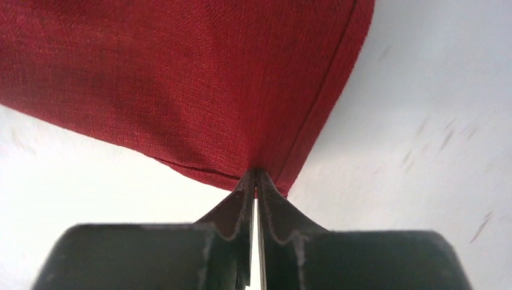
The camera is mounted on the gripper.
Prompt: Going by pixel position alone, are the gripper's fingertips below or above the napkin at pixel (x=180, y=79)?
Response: below

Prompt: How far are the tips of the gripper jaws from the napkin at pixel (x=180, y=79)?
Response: 6.5cm

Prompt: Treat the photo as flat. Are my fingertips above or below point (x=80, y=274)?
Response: above

